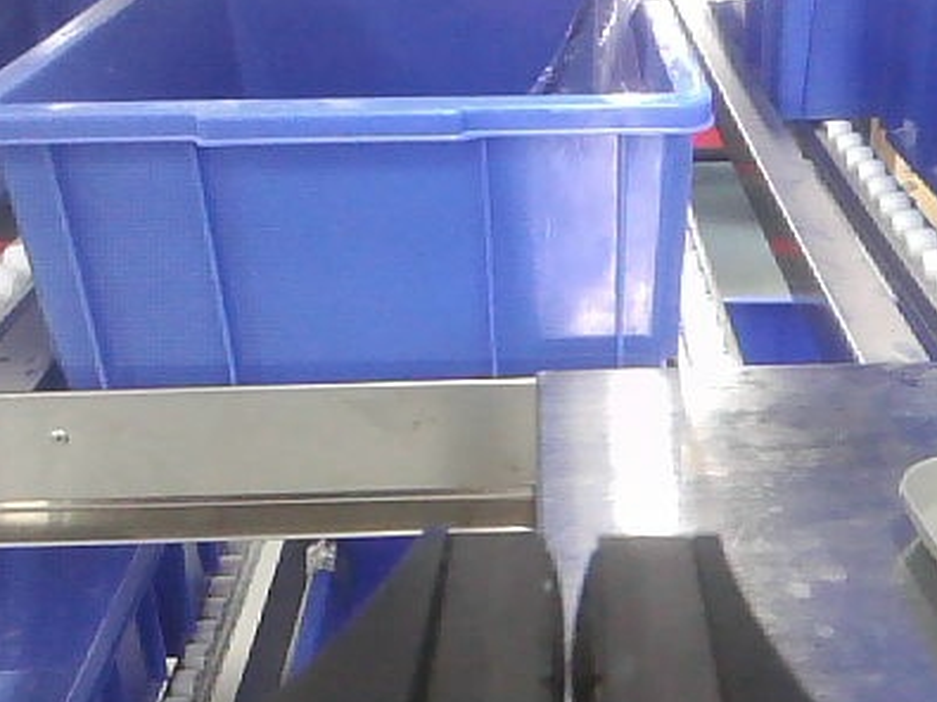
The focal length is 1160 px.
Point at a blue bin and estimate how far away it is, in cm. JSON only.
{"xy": [345, 193], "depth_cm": 55.4}
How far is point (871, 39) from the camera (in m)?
1.008
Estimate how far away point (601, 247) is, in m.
0.578
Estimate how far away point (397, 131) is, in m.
0.531
